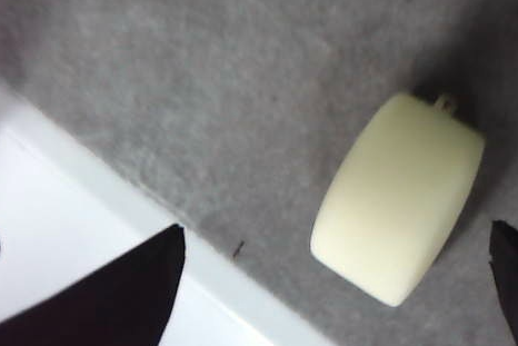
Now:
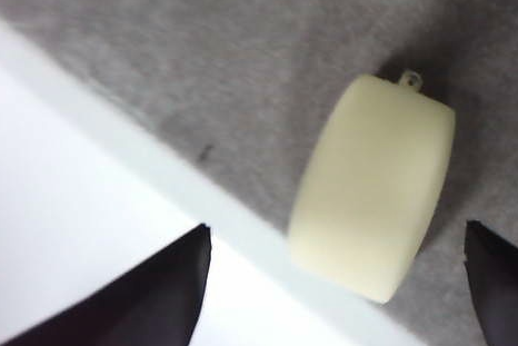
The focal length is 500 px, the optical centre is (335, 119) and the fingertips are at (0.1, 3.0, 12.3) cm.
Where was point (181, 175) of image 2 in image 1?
[217, 267]
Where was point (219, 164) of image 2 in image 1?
[251, 259]
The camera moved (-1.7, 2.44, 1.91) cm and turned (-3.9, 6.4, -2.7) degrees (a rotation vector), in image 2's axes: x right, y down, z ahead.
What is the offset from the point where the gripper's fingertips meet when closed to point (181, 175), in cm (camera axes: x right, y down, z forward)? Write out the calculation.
Same point in image 1: (217, 267)
Lens distortion: small
With the camera's turn undone = (217, 267) rotated by (3.9, -6.4, 2.7) degrees = (153, 228)
Parallax in y = 228 - 175 = 53 px
Pixels from centre = 228 - 119 = 109 px
Depth = (focal length × move down - pixels from centre × move ahead) / parallax = (500 × 2.44 - 109 × 1.91) / 53 = (1220 - 208.19) / 53 = 1011.81 / 53 = 19.1 cm
Right of the camera = (x - centre x) × depth / focal length = (181 - 335) × 19.1 / 500 = -5.9 cm
Down from the camera = (y - centre y) × depth / focal length = (175 - 119) × 19.1 / 500 = 2.1 cm
From the fingertips = (right, down, depth) - fingertips = (-5.9, 2.1, 19.1) - (0.1, 3.0, 12.3) = (-6.0, -0.9, 6.8) cm
Between the fingers? no
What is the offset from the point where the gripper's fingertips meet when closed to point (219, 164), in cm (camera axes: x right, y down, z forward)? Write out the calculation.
Same point in image 1: (251, 259)
Lens distortion: small
With the camera's turn undone = (251, 259) rotated by (3.9, -6.4, 2.7) degrees = (188, 221)
Parallax in y = 221 - 164 = 57 px
Pixels from centre = 221 - 119 = 102 px
Depth = (focal length × move down - pixels from centre × move ahead) / parallax = (500 × 2.44 - 102 × 1.91) / 57 = (1220 - 194.82) / 57 = 1025.18 / 57 = 18.0 cm
Right of the camera = (x - centre x) × depth / focal length = (219 - 335) × 18.0 / 500 = -4.2 cm
Down from the camera = (y - centre y) × depth / focal length = (164 - 119) × 18.0 / 500 = 1.6 cm
From the fingertips = (right, down, depth) - fingertips = (-4.2, 1.6, 18.0) - (0.1, 3.0, 12.3) = (-4.3, -1.4, 5.7) cm
Between the fingers? no
